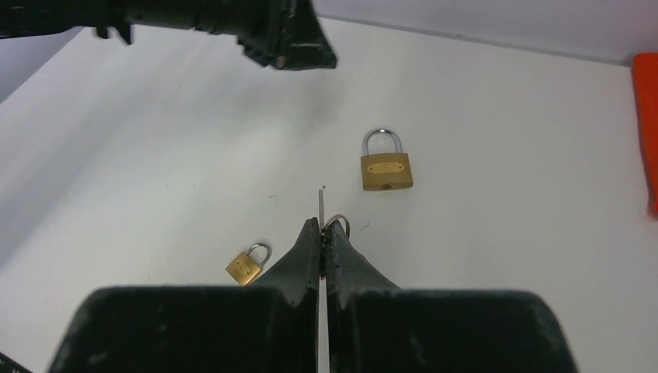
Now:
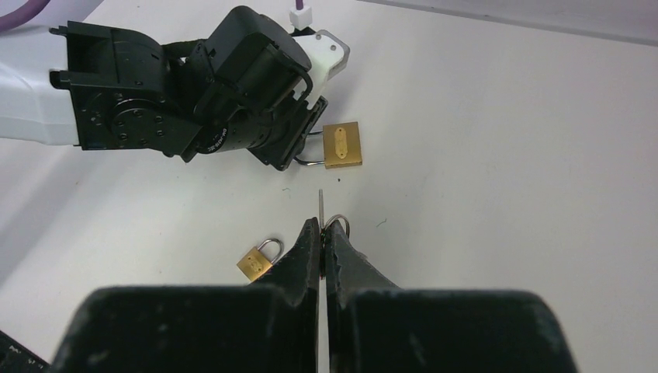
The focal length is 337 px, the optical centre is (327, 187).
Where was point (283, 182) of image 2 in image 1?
[272, 187]
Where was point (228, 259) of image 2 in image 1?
[217, 263]
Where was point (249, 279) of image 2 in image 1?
[238, 283]
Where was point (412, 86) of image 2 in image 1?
[395, 99]
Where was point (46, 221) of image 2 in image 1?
[34, 228]
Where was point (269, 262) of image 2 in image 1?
[257, 266]
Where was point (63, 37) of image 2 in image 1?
moved
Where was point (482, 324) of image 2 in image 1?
on the gripper
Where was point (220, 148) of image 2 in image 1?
moved
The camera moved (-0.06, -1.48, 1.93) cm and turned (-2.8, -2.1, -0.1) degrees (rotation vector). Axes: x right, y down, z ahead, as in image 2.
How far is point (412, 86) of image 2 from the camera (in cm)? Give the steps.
Same point in image 1: (395, 99)
Lens distortion: small
With the camera's turn undone = (395, 99) rotated by (2.8, 2.1, 0.1) degrees = (409, 80)
Parallax in y = 80 - 86 = -6 px, too small to triangulate
Estimated depth: about 51.0 cm
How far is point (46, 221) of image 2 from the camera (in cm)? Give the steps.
Same point in image 1: (34, 228)
Lens distortion: small
With the camera's turn undone = (34, 228) rotated by (2.8, 2.1, 0.1) degrees = (56, 210)
Parallax in y = 210 - 221 = -11 px
Pixels from centre = 210 - 187 = 23 px
Depth = (focal length * move down - pixels from centre * move ahead) / parallax = (337 * (-1.48) - 23 * 1.93) / (-11) = (-498.76 - 44.39) / (-11) = -543.15 / (-11) = 49.4 cm
